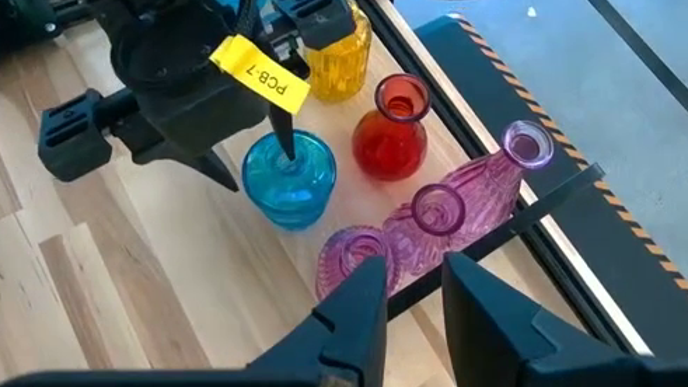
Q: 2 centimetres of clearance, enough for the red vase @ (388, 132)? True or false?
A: false
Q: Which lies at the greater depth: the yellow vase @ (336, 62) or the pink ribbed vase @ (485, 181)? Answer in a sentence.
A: In terms of distance to the camera, between the yellow vase @ (336, 62) and the pink ribbed vase @ (485, 181) the larger belongs to the yellow vase.
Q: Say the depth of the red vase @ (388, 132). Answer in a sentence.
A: From the look of it, the red vase @ (388, 132) is 37 centimetres from the camera.
